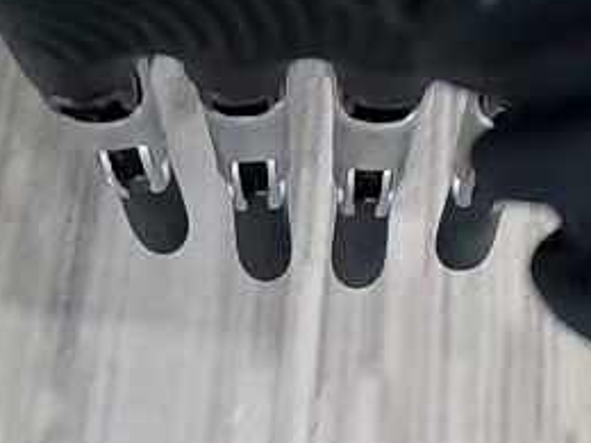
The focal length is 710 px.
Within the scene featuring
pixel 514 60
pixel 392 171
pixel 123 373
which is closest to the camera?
pixel 514 60

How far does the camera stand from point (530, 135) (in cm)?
7.0

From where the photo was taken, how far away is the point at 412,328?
2.320ft

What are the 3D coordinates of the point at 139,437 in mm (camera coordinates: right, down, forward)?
(-138, 188, 605)

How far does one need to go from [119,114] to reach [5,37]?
0.036 m

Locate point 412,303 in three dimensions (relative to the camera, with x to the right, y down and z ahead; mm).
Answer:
(119, 83, 720)

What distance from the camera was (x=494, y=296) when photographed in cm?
74.2

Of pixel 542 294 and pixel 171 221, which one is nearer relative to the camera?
pixel 542 294

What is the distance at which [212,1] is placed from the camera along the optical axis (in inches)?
3.25

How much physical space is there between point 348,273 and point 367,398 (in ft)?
1.633

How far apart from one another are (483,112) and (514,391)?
66.3cm

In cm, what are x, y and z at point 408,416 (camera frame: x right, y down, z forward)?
(10.9, 18.8, 66.5)

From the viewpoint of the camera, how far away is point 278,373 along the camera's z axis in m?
0.657

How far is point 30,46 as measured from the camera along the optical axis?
3.89 inches

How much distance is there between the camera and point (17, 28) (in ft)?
0.314

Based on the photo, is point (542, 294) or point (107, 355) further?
point (107, 355)

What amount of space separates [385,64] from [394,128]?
2.25 inches

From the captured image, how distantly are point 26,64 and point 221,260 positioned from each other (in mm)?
590

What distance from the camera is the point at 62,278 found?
655 mm

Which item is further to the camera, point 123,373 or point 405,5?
point 123,373

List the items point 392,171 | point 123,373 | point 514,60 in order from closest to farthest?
point 514,60
point 392,171
point 123,373

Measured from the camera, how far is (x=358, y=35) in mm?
85

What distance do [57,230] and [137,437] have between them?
0.206m
